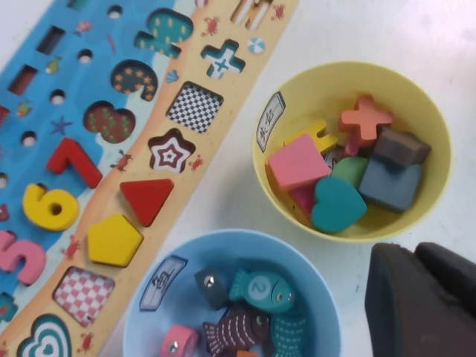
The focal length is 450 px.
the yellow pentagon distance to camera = 0.299 meters
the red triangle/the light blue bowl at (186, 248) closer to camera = The light blue bowl
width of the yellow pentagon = 0.035 meters
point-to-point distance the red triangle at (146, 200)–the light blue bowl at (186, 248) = 0.067 meters
